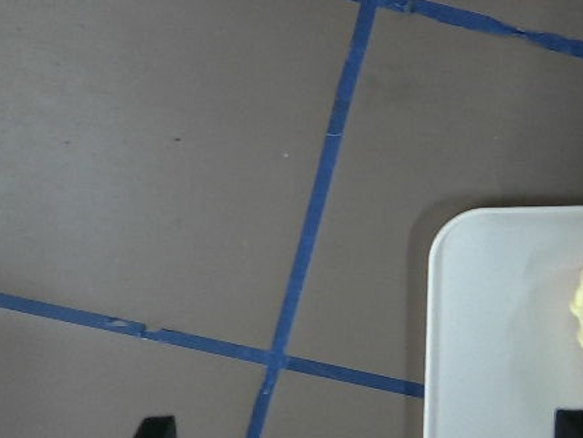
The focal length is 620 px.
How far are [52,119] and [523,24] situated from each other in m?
0.287

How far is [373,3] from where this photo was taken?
358 mm

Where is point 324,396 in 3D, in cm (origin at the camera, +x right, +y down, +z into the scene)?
(2.2, 11.9, 41.8)

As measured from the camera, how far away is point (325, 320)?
15.94 inches

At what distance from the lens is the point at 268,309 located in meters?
0.404

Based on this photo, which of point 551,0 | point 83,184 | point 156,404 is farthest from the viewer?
point 156,404

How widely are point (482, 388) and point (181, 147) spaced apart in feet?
0.826

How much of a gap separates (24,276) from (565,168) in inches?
13.67

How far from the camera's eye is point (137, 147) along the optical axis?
1.248 feet

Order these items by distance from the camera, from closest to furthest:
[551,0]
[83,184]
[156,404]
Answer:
1. [551,0]
2. [83,184]
3. [156,404]

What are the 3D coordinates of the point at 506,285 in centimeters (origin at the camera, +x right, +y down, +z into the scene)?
(13.8, 4.3, 39.5)

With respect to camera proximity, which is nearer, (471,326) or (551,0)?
(551,0)

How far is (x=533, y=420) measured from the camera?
1.371ft

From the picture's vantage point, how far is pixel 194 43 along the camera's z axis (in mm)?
365

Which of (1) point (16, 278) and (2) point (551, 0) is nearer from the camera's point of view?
(2) point (551, 0)

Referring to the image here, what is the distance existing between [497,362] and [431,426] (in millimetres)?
61

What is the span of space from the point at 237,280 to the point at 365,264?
0.271ft

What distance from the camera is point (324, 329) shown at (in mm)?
407

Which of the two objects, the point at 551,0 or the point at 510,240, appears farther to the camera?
the point at 510,240

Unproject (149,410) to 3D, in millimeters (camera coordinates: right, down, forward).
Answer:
(-95, 128, 423)

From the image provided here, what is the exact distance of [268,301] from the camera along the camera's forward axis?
0.403 metres

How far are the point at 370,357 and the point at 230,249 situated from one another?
117mm

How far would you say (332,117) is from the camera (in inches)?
14.72
